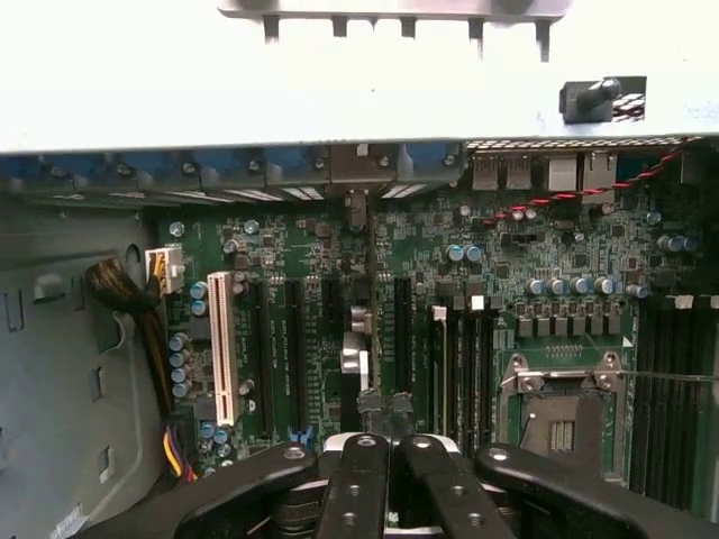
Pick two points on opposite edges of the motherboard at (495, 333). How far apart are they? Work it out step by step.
Physical size ~ 31.5 cm
Opposite edges: (169, 342), (710, 328)
Apparent size = sqrt((710 - 169)**2 + (342 - 328)**2) = 541 px
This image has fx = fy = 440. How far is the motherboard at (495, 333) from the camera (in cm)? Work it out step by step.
Distance from the camera = focal length * physical size / apparent size = 440 * 31.5 / 541 = 25.6 cm
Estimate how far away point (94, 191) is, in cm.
14.2
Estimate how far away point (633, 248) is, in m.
0.254
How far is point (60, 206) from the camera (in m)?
0.174
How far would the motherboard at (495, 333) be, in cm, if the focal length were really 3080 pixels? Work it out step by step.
Distance from the camera = focal length * physical size / apparent size = 3080 * 31.5 / 541 = 179.3 cm
